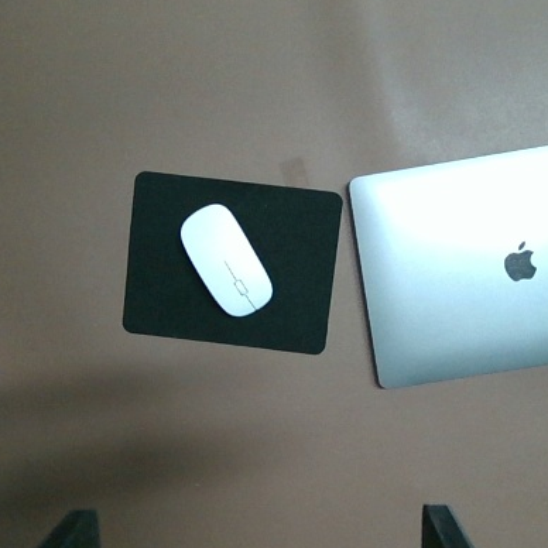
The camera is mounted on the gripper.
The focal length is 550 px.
Q: If you moved each item into the custom-cut foam slot meant for the other, which would refuse to go in, the white mouse or the laptop? Format: JSON
A: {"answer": "the laptop"}
Q: Which one is the better candidate to cover up the other by being placed over it, the laptop or the white mouse? Format: JSON
A: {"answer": "the laptop"}
Q: To get rid of the laptop with a single half-width crop, which side should I cut away, left or right? Format: JSON
A: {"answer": "right"}
Q: Which direction, left or right, would the laptop need to go to end up on the other side of the white mouse as seen by the camera? Format: JSON
A: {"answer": "left"}
